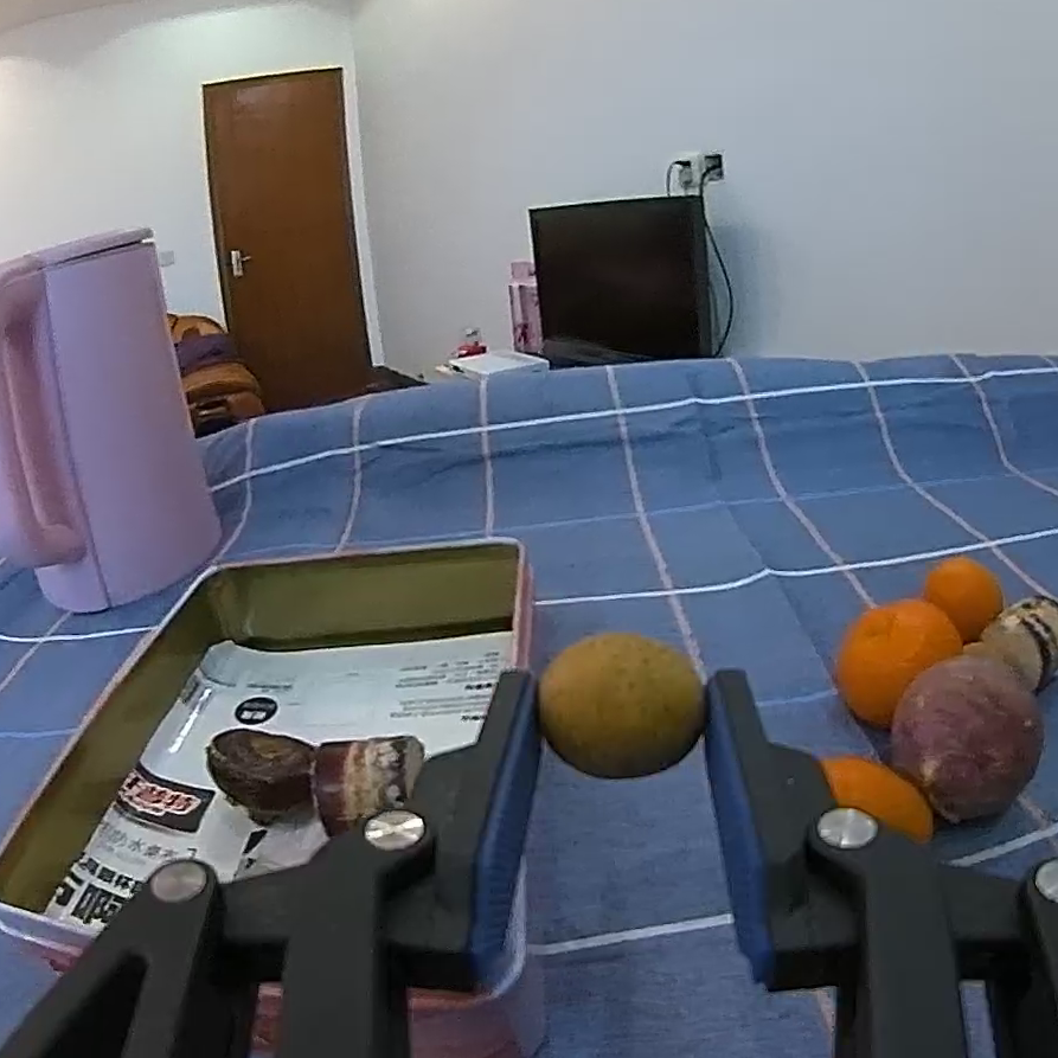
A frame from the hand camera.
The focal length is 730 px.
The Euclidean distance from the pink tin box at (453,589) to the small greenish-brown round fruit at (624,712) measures 21 cm.
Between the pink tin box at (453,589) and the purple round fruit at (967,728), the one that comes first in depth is the purple round fruit.
